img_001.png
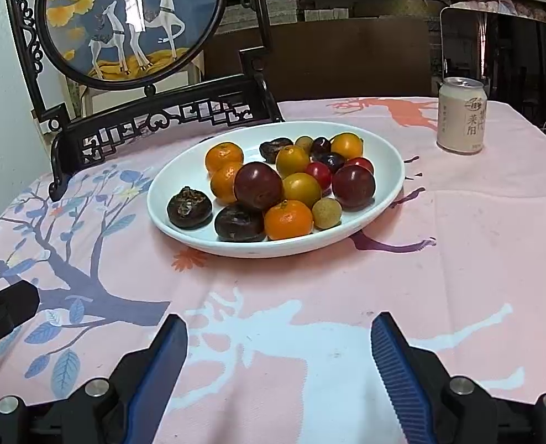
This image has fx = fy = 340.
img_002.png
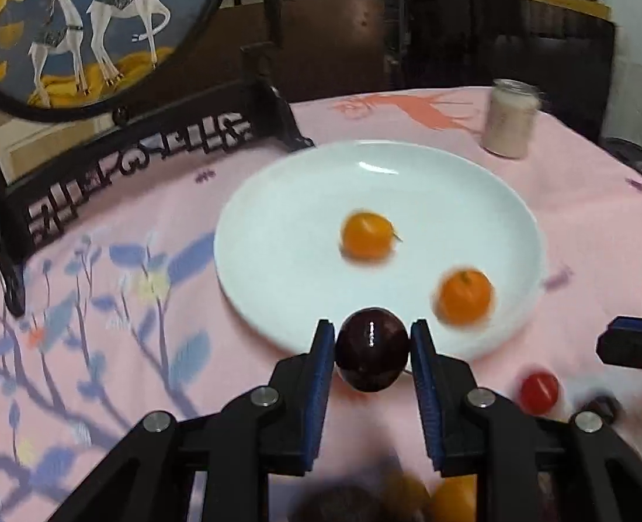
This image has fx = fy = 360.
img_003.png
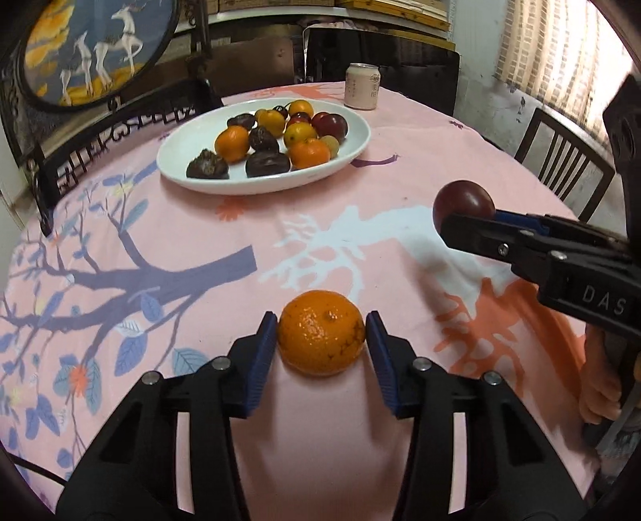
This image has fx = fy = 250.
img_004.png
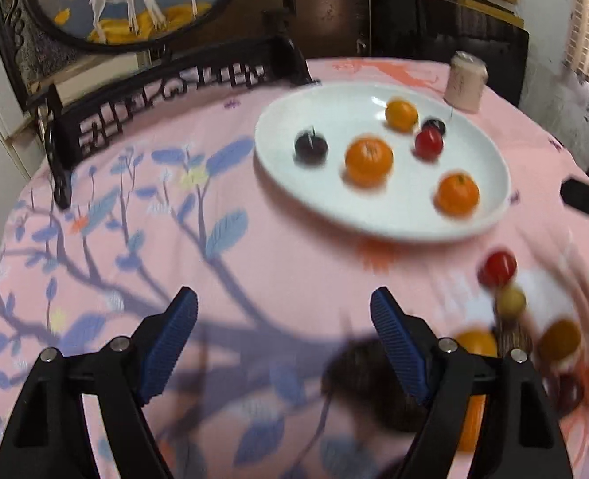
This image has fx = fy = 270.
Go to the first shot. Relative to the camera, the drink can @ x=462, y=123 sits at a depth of 0.358 meters.
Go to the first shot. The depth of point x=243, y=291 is 0.246 meters.
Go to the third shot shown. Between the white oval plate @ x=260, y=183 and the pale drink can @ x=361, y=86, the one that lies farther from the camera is the pale drink can.
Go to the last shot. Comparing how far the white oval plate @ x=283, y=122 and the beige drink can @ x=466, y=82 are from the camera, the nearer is the white oval plate.
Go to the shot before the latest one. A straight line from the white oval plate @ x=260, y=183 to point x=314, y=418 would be 0.165 meters long.
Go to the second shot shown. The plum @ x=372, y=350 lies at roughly 0.114 meters from the camera.
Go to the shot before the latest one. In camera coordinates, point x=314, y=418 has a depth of 0.108 meters.
